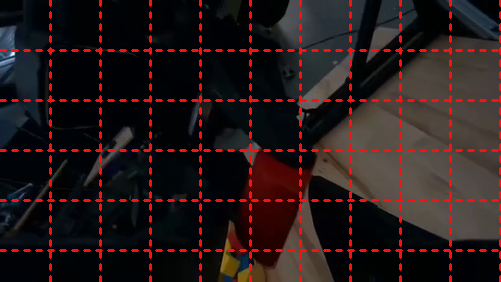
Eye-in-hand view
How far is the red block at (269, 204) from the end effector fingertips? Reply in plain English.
approx 3.1 cm
